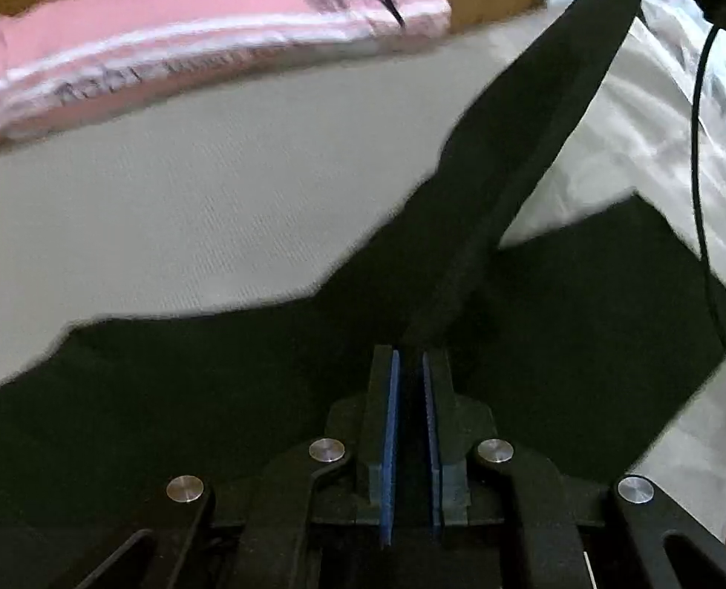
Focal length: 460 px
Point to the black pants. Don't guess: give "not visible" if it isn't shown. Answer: 168,407
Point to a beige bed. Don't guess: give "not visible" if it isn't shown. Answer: 145,214
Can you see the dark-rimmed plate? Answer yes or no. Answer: no
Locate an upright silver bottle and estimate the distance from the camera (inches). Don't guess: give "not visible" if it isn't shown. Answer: not visible
